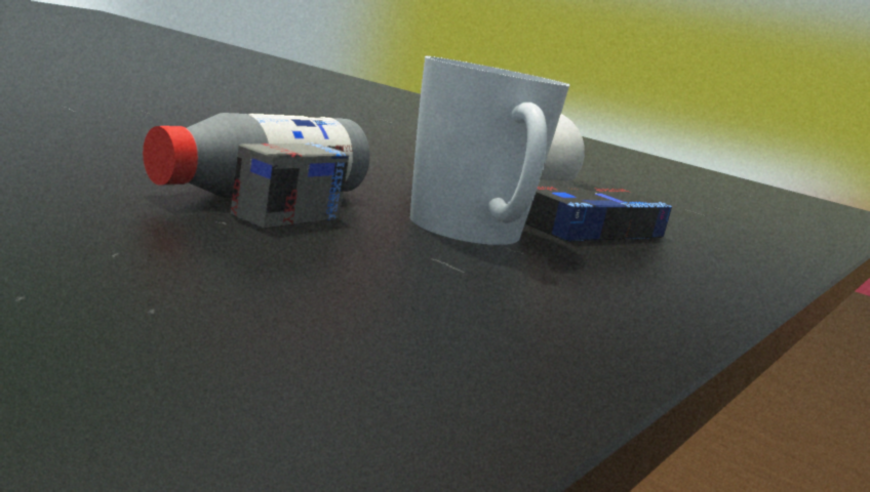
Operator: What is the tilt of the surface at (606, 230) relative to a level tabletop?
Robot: Approx. 90°
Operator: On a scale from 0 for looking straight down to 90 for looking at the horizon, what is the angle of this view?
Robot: Approx. 74°
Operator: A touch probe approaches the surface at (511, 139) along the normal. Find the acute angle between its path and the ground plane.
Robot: Approx. 5°
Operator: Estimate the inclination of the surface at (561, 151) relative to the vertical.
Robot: Approx. 14°
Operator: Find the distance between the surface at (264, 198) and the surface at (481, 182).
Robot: Approx. 12 centimeters
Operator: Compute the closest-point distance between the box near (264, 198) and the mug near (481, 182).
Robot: Approx. 4 centimeters
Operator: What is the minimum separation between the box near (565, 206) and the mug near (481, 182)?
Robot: Approx. 2 centimeters
